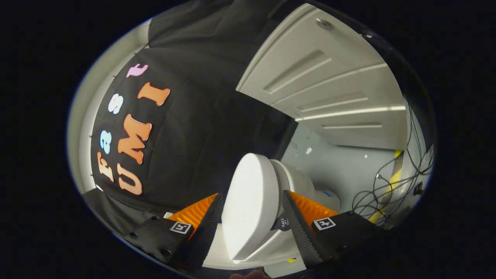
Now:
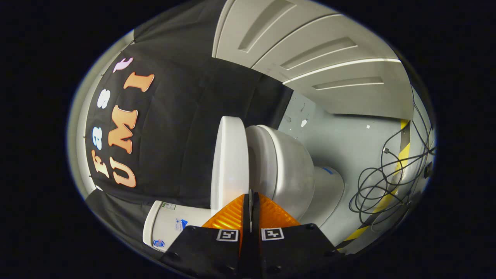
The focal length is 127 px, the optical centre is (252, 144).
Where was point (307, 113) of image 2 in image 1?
[312, 142]
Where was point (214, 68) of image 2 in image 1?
[229, 90]
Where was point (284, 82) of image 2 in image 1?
[296, 119]
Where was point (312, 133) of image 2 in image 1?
[316, 159]
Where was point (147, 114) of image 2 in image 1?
[160, 129]
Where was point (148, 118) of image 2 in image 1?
[162, 133]
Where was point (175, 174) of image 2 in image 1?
[182, 189]
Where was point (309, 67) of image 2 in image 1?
[321, 111]
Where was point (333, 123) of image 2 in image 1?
[335, 152]
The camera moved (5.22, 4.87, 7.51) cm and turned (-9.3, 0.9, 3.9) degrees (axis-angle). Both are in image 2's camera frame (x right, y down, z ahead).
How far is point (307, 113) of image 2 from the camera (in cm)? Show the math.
Same point in image 1: (312, 142)
Lens distortion: too large to triangulate
Depth ≈ 84.8 cm
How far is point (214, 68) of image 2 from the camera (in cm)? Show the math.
Same point in image 1: (229, 90)
Lens distortion: too large to triangulate
Depth ≈ 80.6 cm
